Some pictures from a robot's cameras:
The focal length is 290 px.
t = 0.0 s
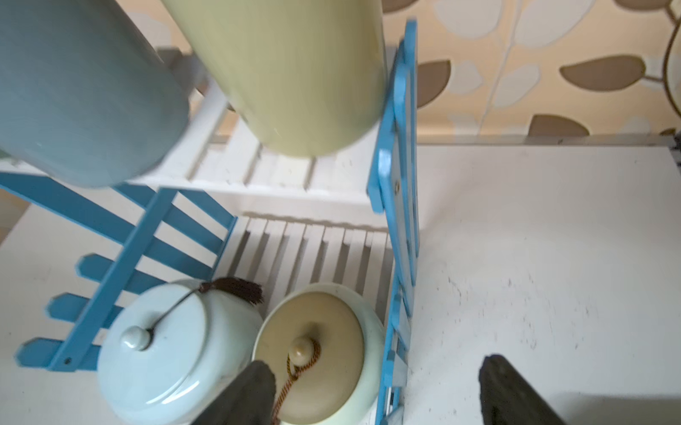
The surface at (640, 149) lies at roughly 382 mm from the camera.
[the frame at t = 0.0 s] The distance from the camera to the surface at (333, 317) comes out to 250 mm.
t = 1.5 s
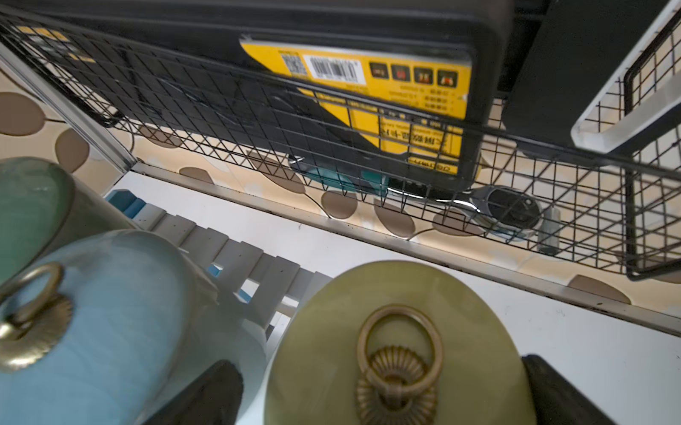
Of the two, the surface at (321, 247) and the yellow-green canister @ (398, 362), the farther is the surface at (321, 247).
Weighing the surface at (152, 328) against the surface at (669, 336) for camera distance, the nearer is the surface at (152, 328).
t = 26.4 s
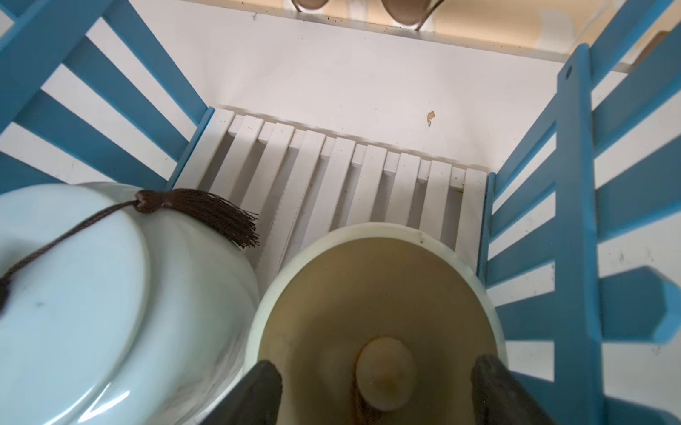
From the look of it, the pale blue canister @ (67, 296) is 118 mm from the camera.
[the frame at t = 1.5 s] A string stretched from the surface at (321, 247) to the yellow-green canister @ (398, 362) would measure 465 mm.
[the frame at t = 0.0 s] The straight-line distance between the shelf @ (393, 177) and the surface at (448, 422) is 296 mm.
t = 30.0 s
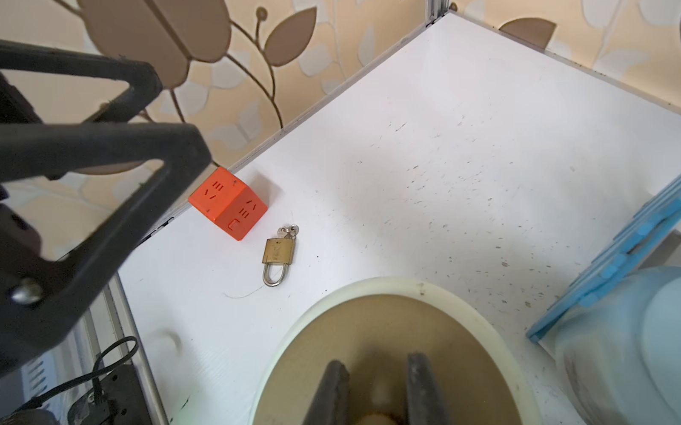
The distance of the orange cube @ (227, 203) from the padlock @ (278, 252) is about 85 mm.
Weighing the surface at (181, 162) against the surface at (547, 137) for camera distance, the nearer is the surface at (181, 162).
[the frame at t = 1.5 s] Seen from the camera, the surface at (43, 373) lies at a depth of 97 mm.
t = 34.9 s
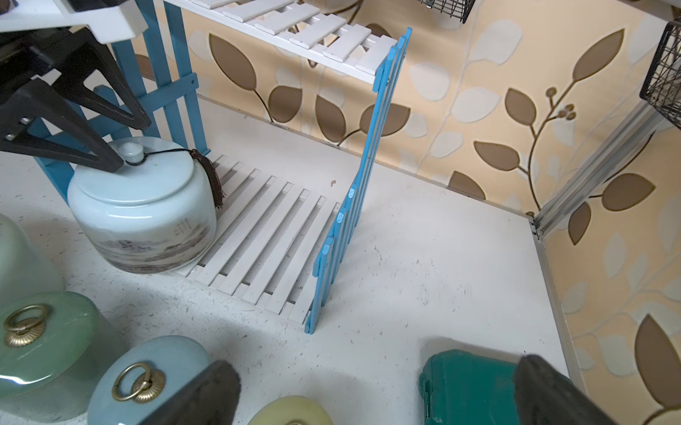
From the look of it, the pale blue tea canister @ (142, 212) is 305 mm from the camera.
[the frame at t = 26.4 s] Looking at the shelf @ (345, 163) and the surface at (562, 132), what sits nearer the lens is the surface at (562, 132).
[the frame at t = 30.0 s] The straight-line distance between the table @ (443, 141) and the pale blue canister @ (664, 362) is 324 mm.
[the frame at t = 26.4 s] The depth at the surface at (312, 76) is 326 mm.
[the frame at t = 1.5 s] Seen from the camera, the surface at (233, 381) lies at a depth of 102 mm.
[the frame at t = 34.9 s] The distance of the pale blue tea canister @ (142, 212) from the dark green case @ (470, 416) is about 387 mm.
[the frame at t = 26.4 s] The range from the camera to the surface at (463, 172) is 261 mm.
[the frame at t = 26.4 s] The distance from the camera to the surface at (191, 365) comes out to 134 mm.
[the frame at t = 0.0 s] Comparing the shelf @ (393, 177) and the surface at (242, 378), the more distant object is the shelf @ (393, 177).
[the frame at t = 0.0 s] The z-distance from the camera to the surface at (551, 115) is 415 mm.
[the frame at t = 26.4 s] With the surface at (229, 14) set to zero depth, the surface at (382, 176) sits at -110 mm.
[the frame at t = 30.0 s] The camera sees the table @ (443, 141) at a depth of 410 mm.
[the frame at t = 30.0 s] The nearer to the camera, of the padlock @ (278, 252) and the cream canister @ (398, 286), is the cream canister.
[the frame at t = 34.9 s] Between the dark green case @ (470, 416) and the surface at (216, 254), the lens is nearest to the dark green case @ (470, 416).
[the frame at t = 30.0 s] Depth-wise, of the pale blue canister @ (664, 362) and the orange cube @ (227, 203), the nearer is the pale blue canister.
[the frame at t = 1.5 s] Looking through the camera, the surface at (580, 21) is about 96 mm away.
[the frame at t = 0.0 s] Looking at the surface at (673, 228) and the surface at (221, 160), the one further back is the surface at (673, 228).
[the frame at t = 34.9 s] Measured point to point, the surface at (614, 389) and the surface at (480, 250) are 265 mm apart.
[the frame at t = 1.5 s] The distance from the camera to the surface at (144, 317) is 104 mm.
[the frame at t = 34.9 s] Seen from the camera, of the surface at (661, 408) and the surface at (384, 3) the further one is the surface at (384, 3).
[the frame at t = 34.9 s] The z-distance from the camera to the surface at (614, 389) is 377 mm.
